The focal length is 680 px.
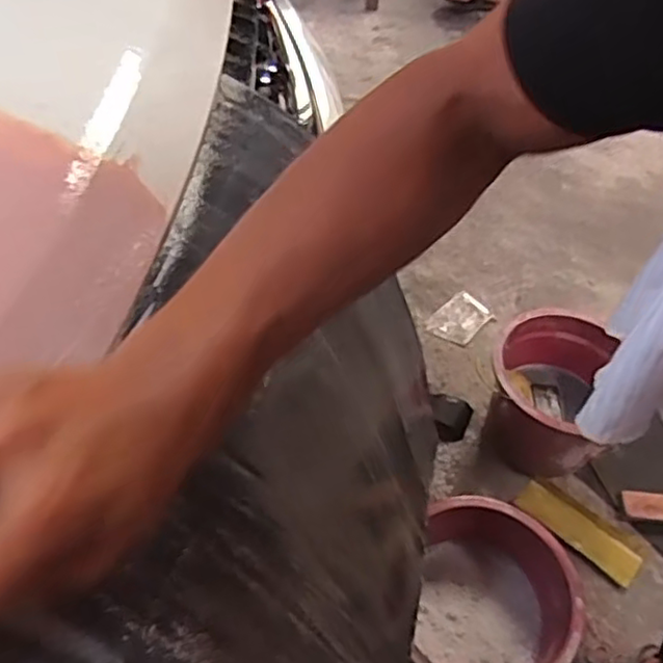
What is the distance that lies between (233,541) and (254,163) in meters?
0.26

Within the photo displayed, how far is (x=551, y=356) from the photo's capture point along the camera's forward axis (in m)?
1.36

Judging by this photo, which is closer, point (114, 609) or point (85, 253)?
point (114, 609)

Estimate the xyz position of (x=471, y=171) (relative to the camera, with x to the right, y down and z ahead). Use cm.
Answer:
(7.1, -8.1, 34.9)

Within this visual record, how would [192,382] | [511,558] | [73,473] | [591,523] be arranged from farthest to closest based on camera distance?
[591,523] → [511,558] → [192,382] → [73,473]

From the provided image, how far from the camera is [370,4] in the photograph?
103.13 inches

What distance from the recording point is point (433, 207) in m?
0.34

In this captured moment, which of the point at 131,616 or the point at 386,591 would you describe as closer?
the point at 131,616

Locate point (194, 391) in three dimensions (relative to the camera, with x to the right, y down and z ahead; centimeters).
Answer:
(-5.7, 2.5, 28.3)

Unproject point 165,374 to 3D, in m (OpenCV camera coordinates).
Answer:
(-0.068, 0.018, 0.282)

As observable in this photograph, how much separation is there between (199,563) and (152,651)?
1.85 inches

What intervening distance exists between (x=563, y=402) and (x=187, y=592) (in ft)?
3.79

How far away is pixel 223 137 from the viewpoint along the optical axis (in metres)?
0.48

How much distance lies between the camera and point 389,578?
62.6cm

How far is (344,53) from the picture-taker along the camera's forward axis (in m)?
2.30

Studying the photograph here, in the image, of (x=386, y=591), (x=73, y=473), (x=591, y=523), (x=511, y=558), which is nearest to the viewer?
(x=73, y=473)

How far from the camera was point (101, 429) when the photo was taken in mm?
253

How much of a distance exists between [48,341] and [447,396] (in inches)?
45.98

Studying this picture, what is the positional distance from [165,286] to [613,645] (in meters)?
1.06

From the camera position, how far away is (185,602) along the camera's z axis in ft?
1.08

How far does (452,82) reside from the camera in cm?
33.1

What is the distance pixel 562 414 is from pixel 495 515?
0.33 metres

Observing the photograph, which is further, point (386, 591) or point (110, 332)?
point (386, 591)
